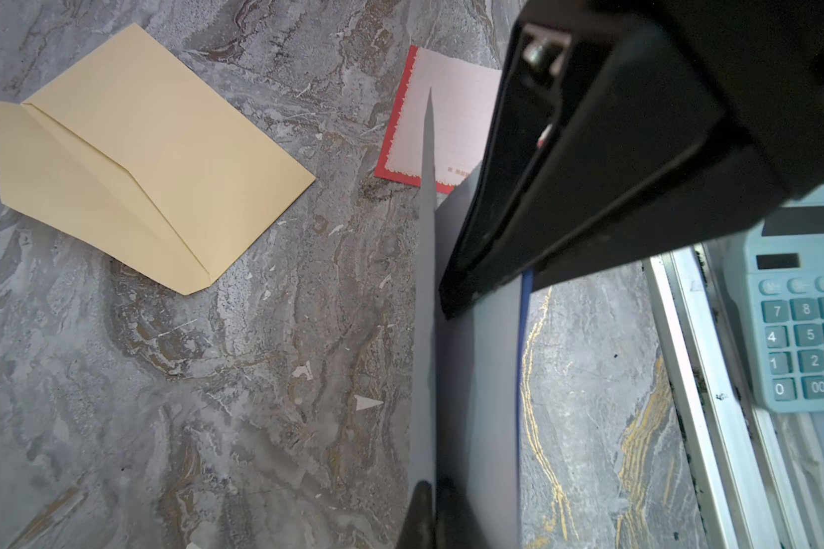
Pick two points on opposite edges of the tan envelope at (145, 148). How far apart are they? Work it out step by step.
True size ≈ 15.1 cm
Endpoints: (71, 236), (203, 81)
Size in the image = √((203 - 71)² + (236 - 81)²) = 204 px
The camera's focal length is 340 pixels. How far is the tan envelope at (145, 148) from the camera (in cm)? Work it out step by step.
Depth = focal length × true size / size in the image = 340 × 15.1 / 204 = 25.2 cm
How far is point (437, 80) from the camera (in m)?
0.294
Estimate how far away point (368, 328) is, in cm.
24.2
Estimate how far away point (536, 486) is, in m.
0.224
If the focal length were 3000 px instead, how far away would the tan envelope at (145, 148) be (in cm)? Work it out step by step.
Depth = focal length × true size / size in the image = 3000 × 15.1 / 204 = 222.1 cm
